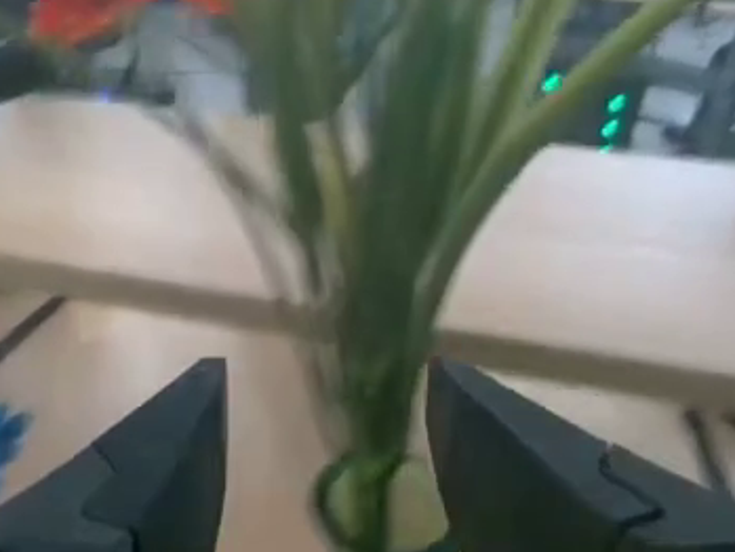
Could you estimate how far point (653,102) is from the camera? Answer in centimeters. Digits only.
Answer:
326.9
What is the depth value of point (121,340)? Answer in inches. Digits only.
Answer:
16.8
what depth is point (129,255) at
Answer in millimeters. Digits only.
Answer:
212
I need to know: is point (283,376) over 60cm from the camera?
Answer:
no
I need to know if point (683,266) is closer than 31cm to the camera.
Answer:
yes
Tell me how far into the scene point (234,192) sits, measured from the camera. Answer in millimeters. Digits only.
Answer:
271
